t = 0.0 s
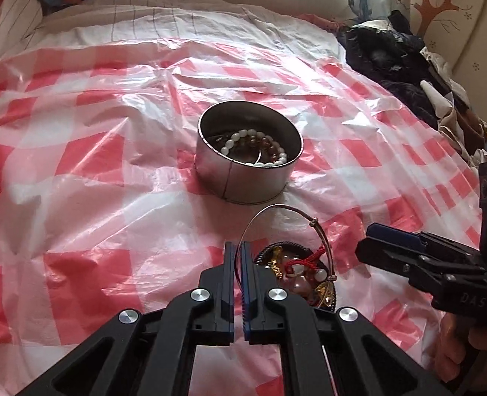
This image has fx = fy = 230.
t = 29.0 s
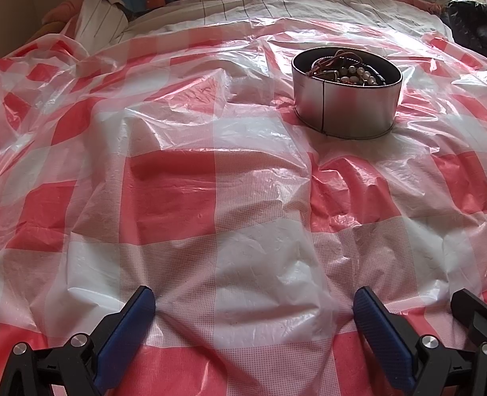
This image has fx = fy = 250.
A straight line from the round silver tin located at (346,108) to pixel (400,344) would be 6 inches long.
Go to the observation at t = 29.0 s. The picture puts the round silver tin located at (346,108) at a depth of 7 inches.
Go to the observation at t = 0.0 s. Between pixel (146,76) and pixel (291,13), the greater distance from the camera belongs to pixel (291,13).
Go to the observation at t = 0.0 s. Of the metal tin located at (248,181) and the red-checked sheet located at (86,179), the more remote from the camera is the metal tin.
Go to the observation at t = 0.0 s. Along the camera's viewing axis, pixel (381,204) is 10 inches out.
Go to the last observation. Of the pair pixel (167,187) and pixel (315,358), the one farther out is pixel (167,187).
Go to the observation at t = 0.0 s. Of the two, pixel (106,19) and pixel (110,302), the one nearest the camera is pixel (110,302).
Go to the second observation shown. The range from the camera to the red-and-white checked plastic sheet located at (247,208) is 5 inches.
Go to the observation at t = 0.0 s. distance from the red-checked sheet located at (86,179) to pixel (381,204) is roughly 12 inches
